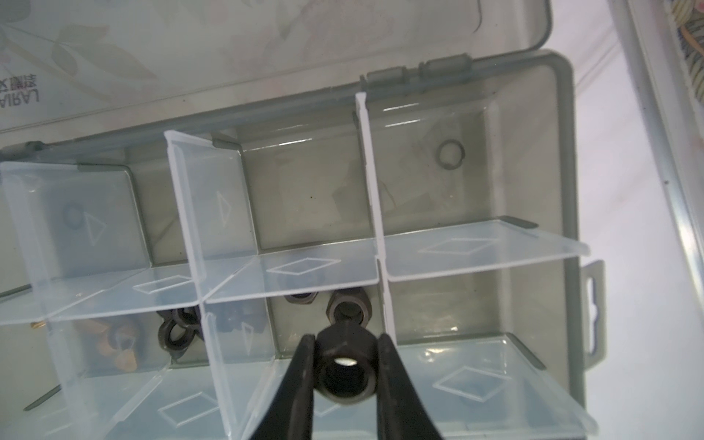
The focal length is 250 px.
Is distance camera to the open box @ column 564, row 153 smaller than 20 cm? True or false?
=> true
